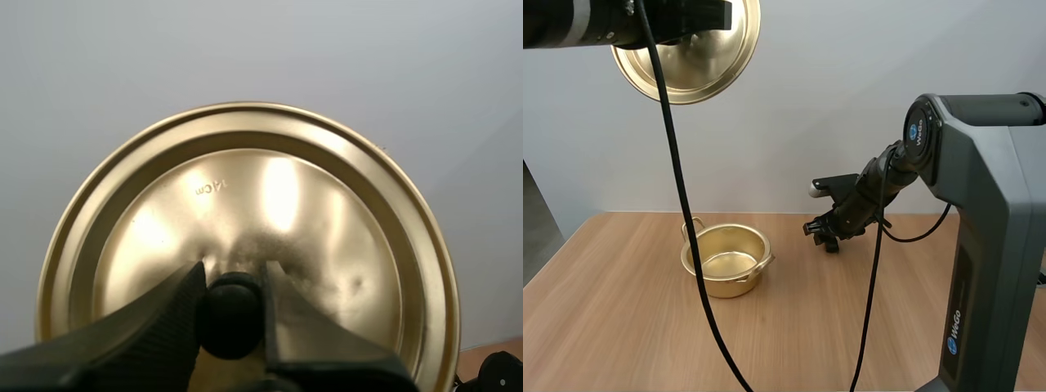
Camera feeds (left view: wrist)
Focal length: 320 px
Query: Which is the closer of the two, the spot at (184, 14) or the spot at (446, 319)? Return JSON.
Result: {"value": "spot at (446, 319)"}
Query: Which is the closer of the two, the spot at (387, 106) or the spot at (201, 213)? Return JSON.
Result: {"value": "spot at (201, 213)"}
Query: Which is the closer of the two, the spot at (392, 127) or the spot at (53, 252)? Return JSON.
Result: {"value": "spot at (53, 252)"}
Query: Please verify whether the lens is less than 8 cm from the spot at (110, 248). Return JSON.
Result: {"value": false}
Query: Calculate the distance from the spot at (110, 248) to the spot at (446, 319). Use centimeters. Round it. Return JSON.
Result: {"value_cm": 15}
